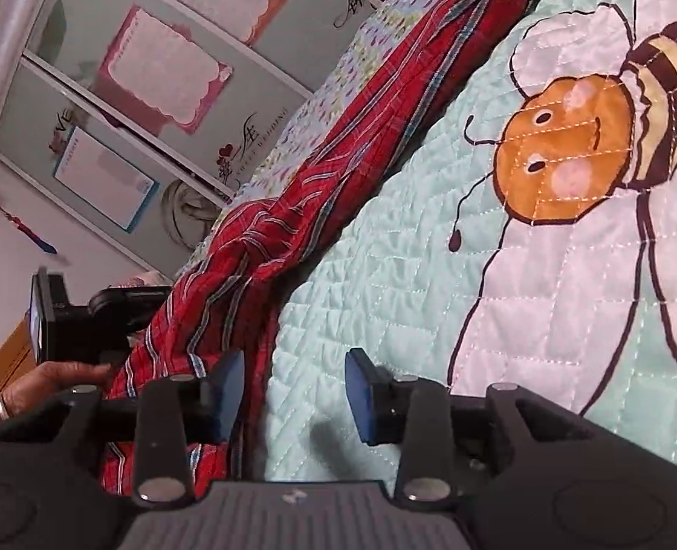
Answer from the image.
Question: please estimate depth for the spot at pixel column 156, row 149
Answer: Its depth is about 209 centimeters.

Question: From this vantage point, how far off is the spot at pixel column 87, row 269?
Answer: Estimated at 219 centimeters.

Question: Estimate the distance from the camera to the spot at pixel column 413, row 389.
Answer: About 10 centimeters from the camera.

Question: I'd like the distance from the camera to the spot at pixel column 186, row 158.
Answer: Approximately 212 centimeters.

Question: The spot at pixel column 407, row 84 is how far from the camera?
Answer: It's 23 centimeters away.

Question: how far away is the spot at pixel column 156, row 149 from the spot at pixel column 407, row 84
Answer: approx 217 centimeters

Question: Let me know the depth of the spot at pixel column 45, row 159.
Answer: The spot at pixel column 45, row 159 sits about 212 centimeters away.

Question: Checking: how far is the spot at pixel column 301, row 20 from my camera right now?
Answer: Around 175 centimeters.

